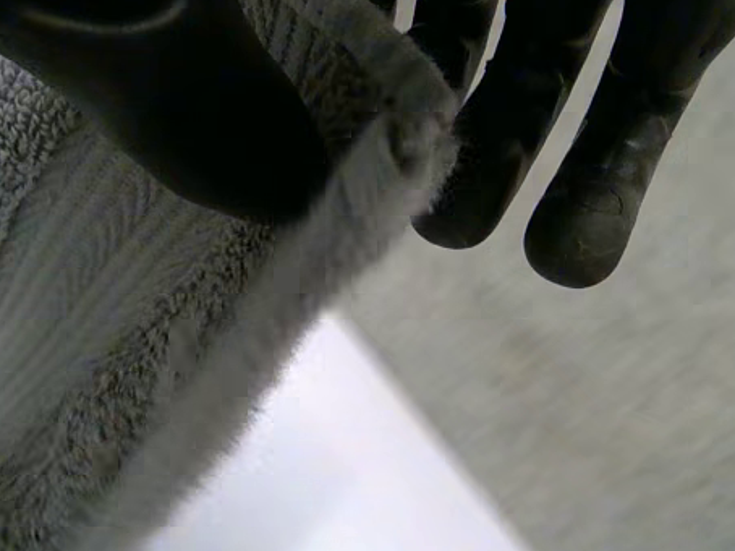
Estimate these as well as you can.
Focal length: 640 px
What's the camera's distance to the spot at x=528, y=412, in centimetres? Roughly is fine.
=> 71 cm.
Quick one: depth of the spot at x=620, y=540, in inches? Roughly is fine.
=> 27 in.
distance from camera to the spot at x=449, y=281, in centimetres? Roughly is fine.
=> 73 cm.
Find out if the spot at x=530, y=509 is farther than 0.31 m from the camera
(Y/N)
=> Y.
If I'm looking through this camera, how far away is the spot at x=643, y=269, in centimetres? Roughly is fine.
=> 64 cm.
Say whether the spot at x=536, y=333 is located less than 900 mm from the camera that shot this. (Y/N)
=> Y.
